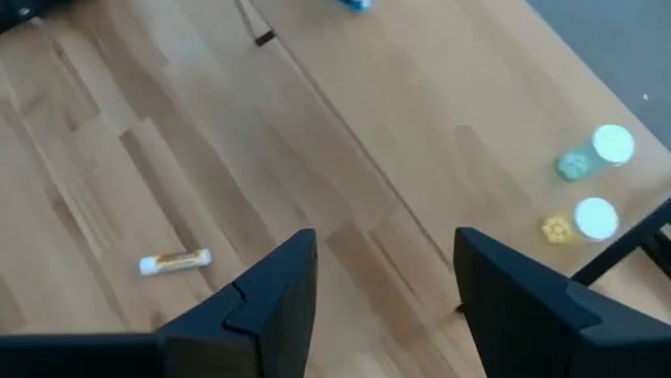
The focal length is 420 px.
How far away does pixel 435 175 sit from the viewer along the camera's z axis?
0.33 metres

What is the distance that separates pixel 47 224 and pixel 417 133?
43.3 cm

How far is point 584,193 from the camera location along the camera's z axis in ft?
1.05

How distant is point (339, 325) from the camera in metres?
0.45

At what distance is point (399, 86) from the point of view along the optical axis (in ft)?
1.14

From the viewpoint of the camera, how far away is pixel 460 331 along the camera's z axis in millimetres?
446

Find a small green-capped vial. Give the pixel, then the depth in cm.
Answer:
(575,164), 30.8 cm

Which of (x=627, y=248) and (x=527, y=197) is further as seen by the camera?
(x=527, y=197)

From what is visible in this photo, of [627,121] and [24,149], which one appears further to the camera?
[24,149]

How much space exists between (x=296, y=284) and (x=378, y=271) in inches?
15.54

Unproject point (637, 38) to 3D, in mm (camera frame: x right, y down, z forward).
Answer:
(1046, -520, 1386)

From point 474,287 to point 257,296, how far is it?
4.9 cm

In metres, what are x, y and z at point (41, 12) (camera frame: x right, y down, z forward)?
(-0.382, -0.229, 0.548)

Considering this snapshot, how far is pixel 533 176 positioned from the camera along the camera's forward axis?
327 millimetres

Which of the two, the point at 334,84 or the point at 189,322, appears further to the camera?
the point at 334,84

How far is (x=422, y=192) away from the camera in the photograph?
0.33m

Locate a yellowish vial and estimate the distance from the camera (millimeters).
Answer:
[558, 230], 315 millimeters

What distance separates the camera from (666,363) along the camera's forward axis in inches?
1.73

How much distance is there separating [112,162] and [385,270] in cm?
34.1
